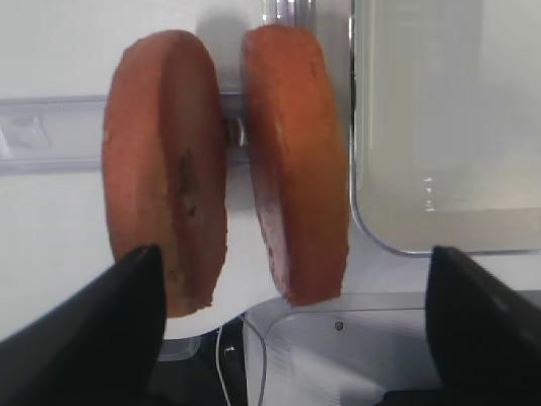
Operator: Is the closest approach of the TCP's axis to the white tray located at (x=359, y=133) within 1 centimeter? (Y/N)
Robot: N.
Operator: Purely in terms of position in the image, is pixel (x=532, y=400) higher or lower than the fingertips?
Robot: Lower.
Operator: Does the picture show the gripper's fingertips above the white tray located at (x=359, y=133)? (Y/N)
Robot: N.
